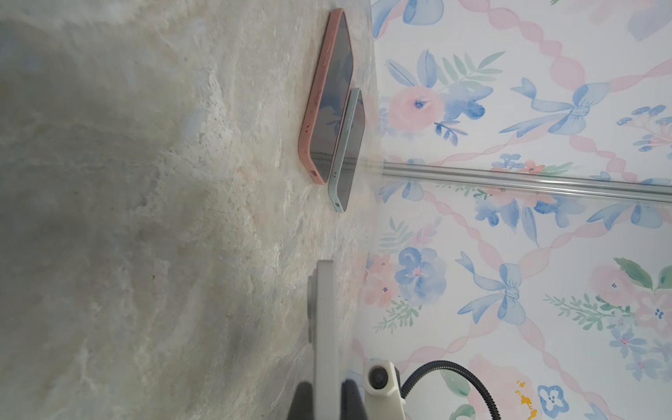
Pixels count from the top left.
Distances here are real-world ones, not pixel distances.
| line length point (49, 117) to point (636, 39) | 69.4 cm |
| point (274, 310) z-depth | 24.6 cm |
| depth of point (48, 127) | 8.3 cm |
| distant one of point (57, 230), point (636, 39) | point (636, 39) |
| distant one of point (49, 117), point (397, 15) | point (397, 15) |
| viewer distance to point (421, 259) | 82.7 cm |
